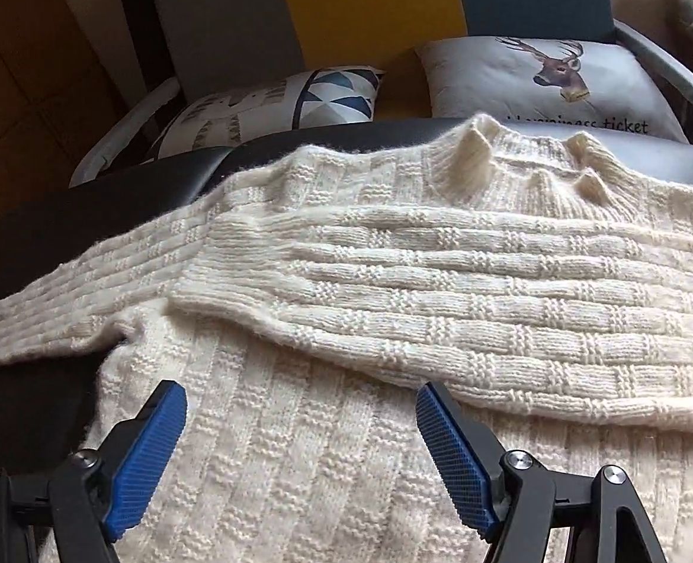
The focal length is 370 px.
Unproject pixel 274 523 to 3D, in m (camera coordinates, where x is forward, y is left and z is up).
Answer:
(0.126, 0.027, -0.101)

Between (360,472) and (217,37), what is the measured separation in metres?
0.960

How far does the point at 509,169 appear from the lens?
0.781ft

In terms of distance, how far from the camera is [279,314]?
18.4 centimetres

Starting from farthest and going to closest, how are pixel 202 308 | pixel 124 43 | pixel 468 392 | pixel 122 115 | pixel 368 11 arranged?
pixel 122 115 > pixel 124 43 > pixel 368 11 > pixel 202 308 > pixel 468 392

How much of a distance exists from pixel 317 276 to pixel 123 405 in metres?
0.129

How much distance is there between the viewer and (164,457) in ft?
0.278

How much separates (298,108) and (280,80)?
18.4cm

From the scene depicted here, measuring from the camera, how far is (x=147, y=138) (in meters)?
0.727

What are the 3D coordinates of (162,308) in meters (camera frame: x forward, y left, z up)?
(0.207, 0.114, -0.017)

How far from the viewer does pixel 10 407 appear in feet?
0.684

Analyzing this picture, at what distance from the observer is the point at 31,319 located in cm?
25.9

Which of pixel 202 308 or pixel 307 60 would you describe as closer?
pixel 202 308

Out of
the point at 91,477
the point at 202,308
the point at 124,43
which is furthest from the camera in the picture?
the point at 124,43

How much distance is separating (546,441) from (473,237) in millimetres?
112

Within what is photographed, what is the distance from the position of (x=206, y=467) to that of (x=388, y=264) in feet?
0.452

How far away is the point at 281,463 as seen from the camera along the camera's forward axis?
14.3 centimetres

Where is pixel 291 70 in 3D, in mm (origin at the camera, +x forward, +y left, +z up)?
(756, 117, 502)

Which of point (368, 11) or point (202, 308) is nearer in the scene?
point (202, 308)

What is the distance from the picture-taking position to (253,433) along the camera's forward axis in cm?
15.4

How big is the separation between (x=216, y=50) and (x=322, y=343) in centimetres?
90.0

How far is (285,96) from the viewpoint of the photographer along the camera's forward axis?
613 millimetres

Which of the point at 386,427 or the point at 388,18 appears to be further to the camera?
the point at 388,18
